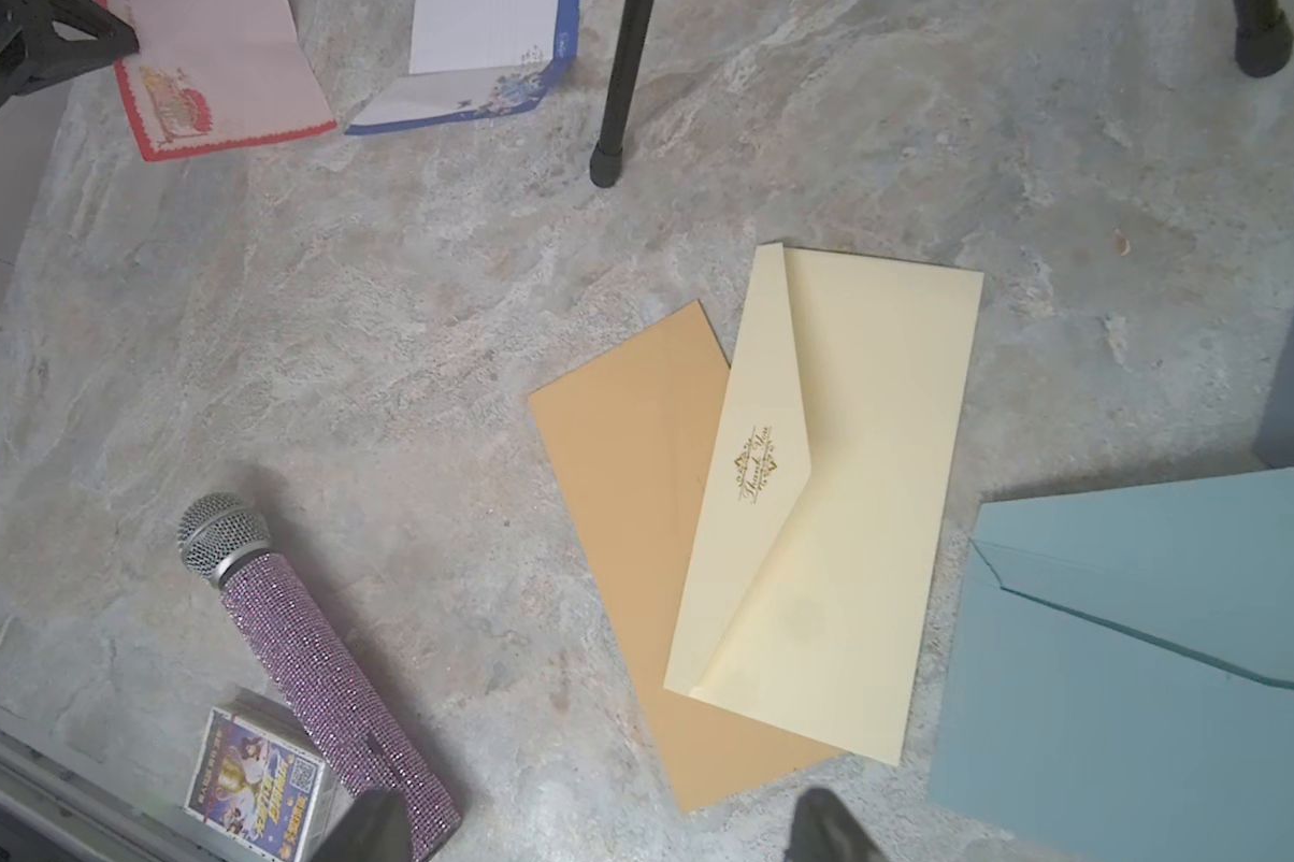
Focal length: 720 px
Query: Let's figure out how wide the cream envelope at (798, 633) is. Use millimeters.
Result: approx. 112 mm
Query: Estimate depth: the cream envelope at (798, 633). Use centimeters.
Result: approx. 35.0 cm
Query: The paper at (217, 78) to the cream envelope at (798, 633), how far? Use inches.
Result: approx. 19.3 in
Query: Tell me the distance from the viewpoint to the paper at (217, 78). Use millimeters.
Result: approx. 491 mm
